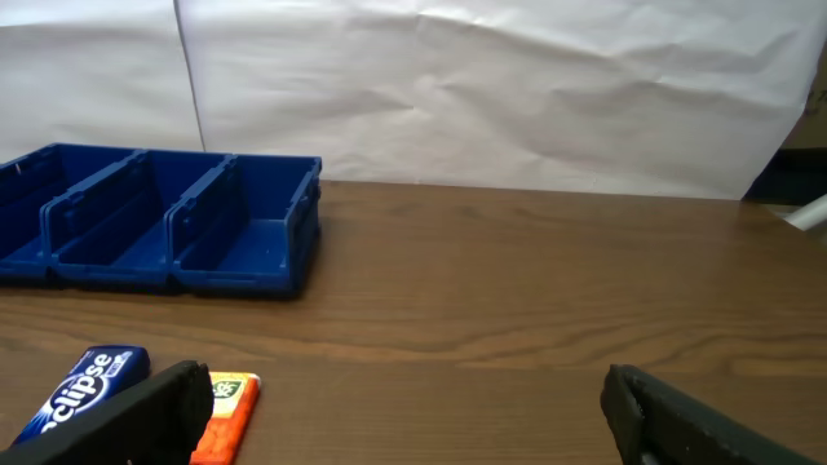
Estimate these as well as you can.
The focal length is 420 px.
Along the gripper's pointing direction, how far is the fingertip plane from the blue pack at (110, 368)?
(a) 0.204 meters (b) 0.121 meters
b
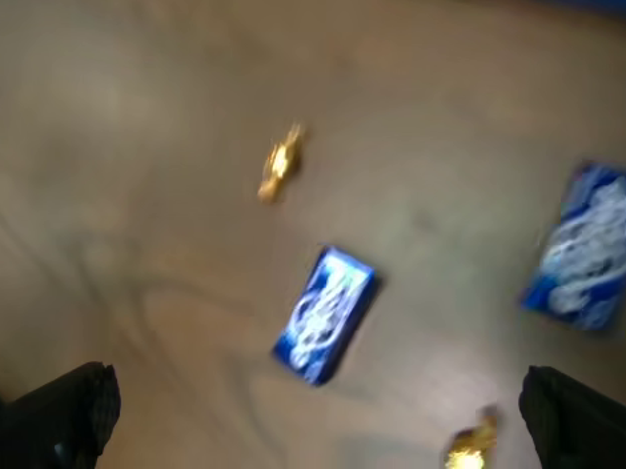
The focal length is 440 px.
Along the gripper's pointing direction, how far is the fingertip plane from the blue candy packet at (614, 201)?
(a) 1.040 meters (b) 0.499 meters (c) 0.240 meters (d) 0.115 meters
d
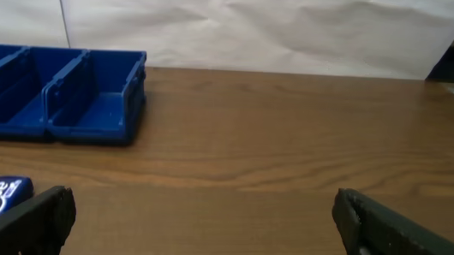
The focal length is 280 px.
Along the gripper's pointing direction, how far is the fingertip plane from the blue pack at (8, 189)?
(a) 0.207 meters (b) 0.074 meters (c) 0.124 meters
c
